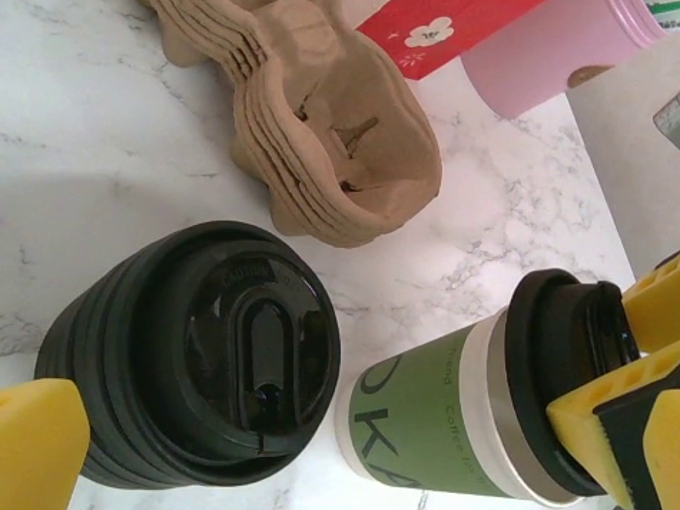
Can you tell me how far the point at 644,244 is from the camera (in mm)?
694

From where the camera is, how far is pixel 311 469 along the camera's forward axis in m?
0.284

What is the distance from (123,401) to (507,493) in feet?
0.500

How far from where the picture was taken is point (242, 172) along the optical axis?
313 mm

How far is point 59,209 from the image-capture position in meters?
0.242

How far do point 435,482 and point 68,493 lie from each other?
0.191 metres

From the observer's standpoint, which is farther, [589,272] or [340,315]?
[589,272]

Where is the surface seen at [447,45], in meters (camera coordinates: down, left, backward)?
(-0.157, -0.081, -0.412)

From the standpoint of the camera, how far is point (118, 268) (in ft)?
0.631

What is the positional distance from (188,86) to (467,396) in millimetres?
216

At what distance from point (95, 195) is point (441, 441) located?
0.186 metres

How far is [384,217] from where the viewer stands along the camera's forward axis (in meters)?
0.270

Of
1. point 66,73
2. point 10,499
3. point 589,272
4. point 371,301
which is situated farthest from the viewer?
point 589,272

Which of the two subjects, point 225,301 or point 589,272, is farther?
point 589,272

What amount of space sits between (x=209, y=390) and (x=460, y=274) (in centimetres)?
28.2

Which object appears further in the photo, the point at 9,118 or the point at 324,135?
the point at 324,135

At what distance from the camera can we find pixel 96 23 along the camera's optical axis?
0.922ft

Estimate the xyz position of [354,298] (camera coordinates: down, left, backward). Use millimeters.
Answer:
(26, -9, -339)

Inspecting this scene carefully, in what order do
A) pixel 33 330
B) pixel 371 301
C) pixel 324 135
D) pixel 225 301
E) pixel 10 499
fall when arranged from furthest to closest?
1. pixel 371 301
2. pixel 324 135
3. pixel 33 330
4. pixel 225 301
5. pixel 10 499

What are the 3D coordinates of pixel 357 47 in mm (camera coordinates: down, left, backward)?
(-113, -10, -303)

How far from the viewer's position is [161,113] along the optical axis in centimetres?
29.0

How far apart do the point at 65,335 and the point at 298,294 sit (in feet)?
0.264

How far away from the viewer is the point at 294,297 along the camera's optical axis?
7.84 inches
